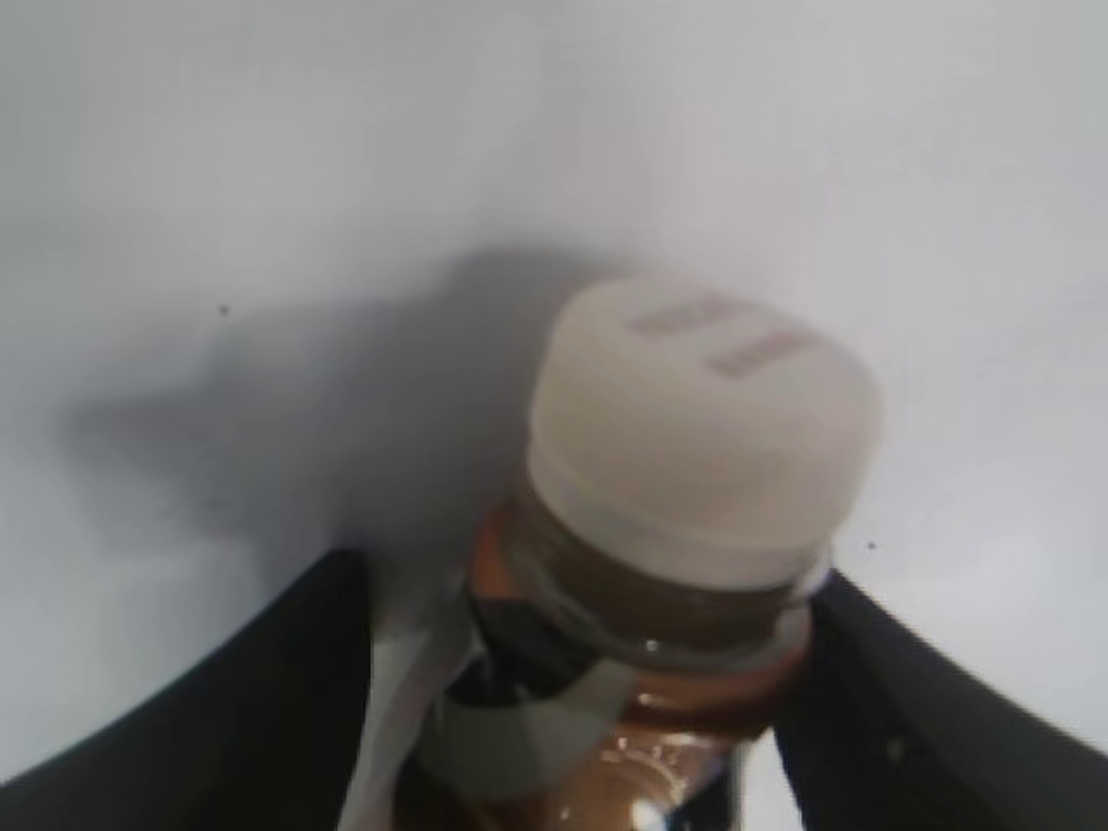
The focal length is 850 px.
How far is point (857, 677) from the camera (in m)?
0.090
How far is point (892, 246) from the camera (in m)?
0.103
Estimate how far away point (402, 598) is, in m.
0.124
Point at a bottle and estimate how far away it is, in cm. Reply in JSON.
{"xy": [644, 575], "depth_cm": 7.6}
